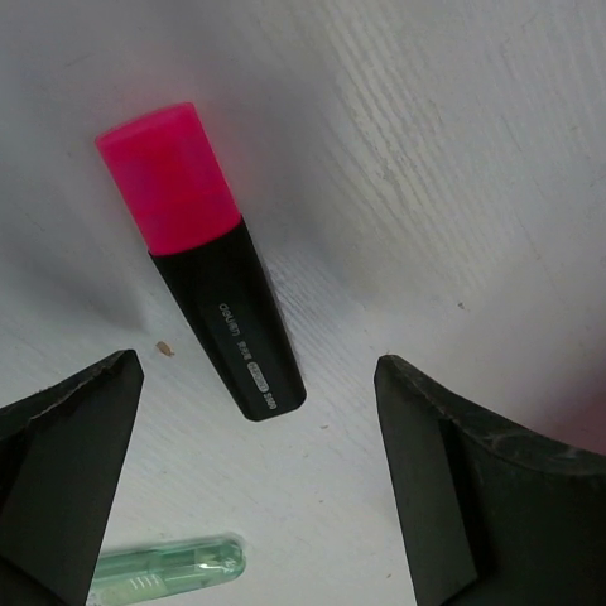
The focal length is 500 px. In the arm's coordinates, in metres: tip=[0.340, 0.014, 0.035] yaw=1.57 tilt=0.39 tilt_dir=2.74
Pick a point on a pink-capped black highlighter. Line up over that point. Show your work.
Pink-capped black highlighter: pixel (160, 160)
Where the gripper would land: (252, 349)
Gap right in the image ≈ -0.021 m
Gap up in the image ≈ 0.059 m
Image right, in the arm's axes = (cos(yaw), sin(yaw)) = (cos(1.57), sin(1.57)) = (0.001, 1.000)
Image up, in the arm's axes = (-sin(yaw), cos(yaw)) = (-1.000, 0.001)
Move = gap right × image right + gap up × image up = -0.021 × (0.001, 1.000) + 0.059 × (-1.000, 0.001) = (-0.059, -0.021) m
New position = tip + move = (0.340, 0.014) + (-0.059, -0.021) = (0.281, -0.007) m
Length of the move = √((-0.059)² + (-0.021)²) = 0.063 m
Lined up before the move (within 0.02 m)? 0.063 ≥ 0.02, so no
